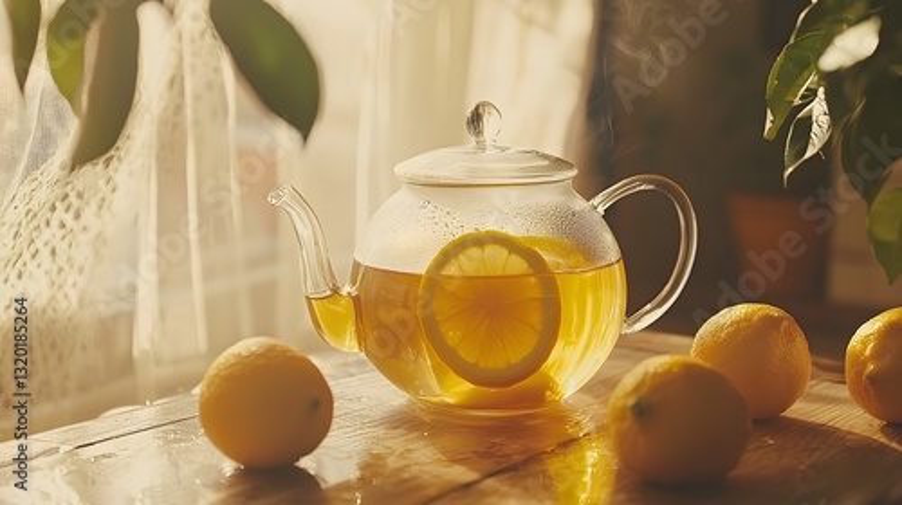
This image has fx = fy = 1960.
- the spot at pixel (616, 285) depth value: 0.91 metres.
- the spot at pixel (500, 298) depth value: 0.87 metres.
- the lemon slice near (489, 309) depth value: 0.87 metres.
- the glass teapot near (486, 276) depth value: 0.87 metres.
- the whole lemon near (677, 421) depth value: 0.81 metres.
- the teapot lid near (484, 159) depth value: 0.91 metres.
